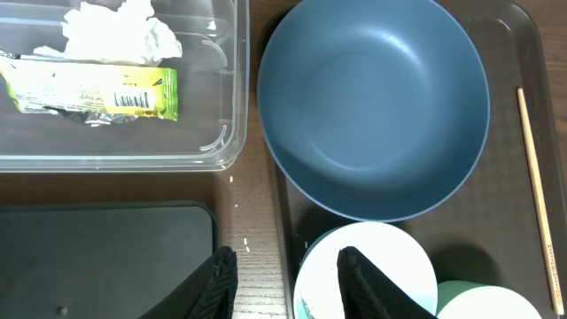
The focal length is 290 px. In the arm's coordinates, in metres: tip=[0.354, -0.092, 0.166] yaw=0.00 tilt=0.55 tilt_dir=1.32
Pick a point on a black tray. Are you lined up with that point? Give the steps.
Black tray: at (477, 235)
Where the gripper would land: (255, 210)
Gap right in the picture ≈ 0.230 m
Gap up in the picture ≈ -0.025 m
Picture right, in the arm's axes = (cos(yaw), sin(yaw)) = (cos(0.00), sin(0.00)) = (1.000, 0.000)
Picture up, in the arm's axes = (-sin(yaw), cos(yaw)) = (0.000, 1.000)
Move = gap right × picture right + gap up × picture up = 0.230 × (1.000, 0.000) + (-0.025) × (0.000, 1.000) = (0.230, -0.025) m
Target = tip + move = (0.354, -0.092) + (0.230, -0.025) = (0.584, -0.117) m
Distance to move = √(0.230² + (-0.025)²) = 0.231 m
Lined up (within 0.02 m)? 0.231 ≥ 0.02, so no
